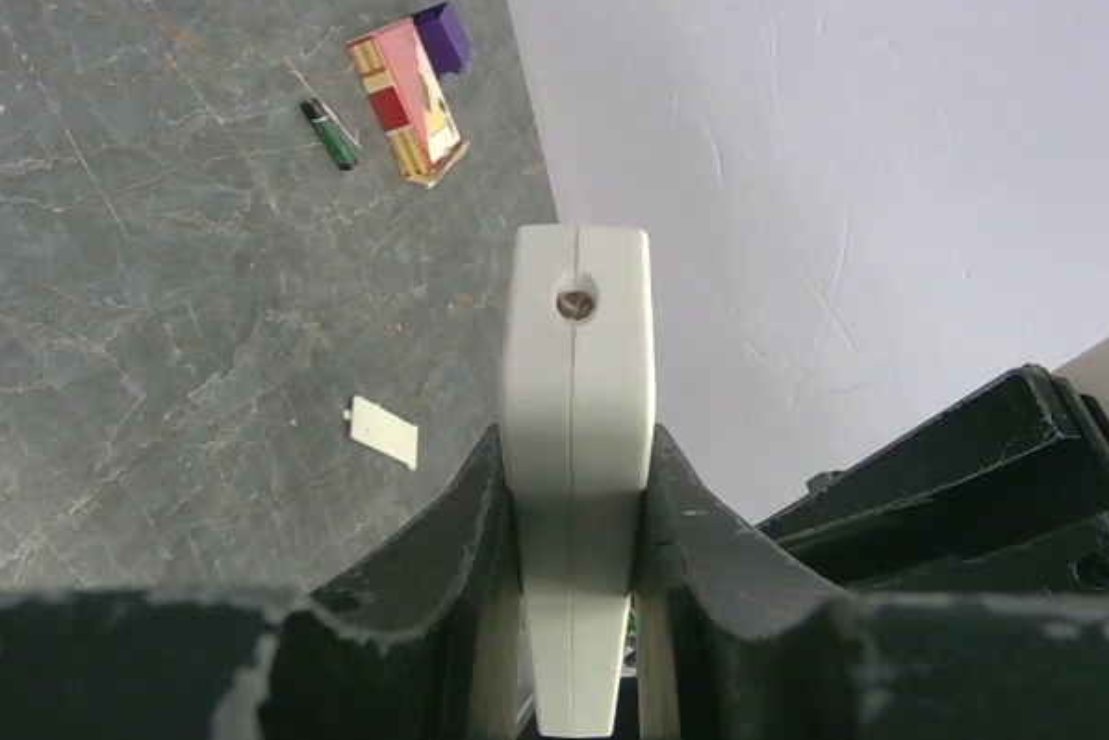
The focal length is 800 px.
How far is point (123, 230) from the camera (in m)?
0.307
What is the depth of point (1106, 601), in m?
0.036
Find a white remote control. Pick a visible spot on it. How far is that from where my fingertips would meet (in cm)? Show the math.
Where the fingertips would meet: pixel (578, 440), depth: about 14.9 cm
White remote control: pixel (579, 338), depth: about 10.6 cm
Ahead = object depth - fingertip depth = 10.6 - 14.9 = -4.3 cm
Right of the fingertips: about 0.1 cm
Down from the fingertips: about -1.9 cm
Total distance = sqrt(ahead^2 + right^2 + down^2) = sqrt((-4.3)^2 + 0.1^2 + (-1.9)^2) = 4.7 cm
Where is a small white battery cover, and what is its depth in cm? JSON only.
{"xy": [384, 433], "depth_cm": 44.3}
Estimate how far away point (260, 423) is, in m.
0.356
